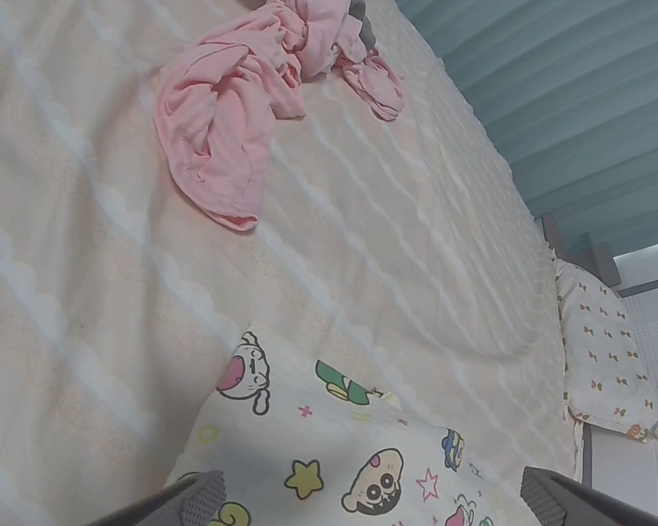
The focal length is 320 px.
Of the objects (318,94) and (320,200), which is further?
(318,94)

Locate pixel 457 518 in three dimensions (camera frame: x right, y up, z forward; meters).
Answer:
(0.098, -0.199, 0.185)

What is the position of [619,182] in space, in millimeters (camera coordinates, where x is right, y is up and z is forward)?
(1331, 444, 1125)

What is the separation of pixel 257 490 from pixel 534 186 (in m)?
1.606

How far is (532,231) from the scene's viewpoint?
3.274 ft

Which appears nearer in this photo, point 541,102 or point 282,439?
point 282,439

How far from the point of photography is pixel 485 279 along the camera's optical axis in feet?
1.680

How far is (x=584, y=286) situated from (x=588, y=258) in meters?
0.465

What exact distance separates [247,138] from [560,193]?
161.1cm

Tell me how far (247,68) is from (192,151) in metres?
0.100

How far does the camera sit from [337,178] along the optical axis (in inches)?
13.02

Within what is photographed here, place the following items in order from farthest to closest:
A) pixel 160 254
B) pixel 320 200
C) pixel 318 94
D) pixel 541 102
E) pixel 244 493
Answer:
pixel 541 102
pixel 318 94
pixel 320 200
pixel 160 254
pixel 244 493

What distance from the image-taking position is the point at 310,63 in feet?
1.101

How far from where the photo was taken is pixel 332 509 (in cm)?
14.2

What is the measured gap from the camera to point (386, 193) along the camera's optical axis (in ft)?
1.269

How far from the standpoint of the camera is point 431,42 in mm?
1155

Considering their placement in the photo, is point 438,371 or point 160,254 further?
point 438,371

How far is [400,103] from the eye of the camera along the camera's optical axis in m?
0.471

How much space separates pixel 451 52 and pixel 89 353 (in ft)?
4.872

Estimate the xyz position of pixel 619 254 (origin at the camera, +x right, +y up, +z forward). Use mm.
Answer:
(1492, 111, 1255)

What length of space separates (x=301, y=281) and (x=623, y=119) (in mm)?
1532

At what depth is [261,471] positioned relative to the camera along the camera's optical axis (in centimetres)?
13.7

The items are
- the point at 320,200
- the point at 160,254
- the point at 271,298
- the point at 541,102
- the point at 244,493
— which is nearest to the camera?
the point at 244,493
